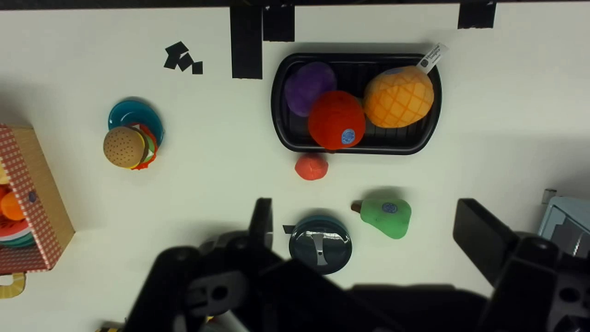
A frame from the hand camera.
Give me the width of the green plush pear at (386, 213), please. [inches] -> 2.1
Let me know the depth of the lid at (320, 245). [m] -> 0.598
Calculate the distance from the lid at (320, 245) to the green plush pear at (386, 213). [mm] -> 131
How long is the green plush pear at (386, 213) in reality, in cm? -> 7.8
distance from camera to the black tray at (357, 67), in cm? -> 51.7
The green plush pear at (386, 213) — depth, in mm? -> 543
